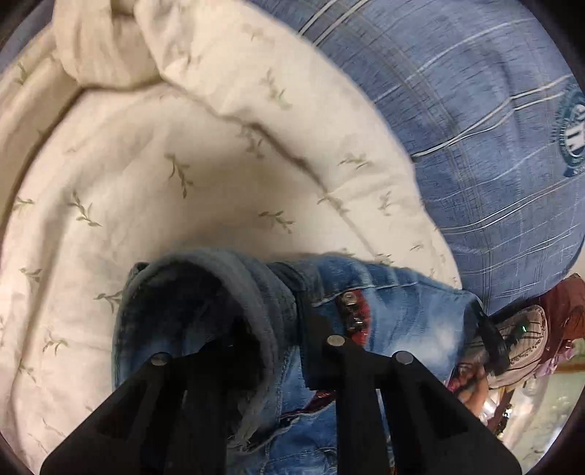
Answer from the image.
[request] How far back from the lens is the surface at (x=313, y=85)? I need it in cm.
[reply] About 10.9cm.
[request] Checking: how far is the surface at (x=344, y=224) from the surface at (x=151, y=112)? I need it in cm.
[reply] About 14.4cm.
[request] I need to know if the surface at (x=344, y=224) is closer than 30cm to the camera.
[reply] Yep.
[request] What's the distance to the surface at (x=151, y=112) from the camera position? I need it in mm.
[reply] About 90mm.
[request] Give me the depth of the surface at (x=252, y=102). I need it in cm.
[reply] About 10.0cm.
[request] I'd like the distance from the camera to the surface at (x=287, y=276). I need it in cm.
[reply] About 11.8cm.
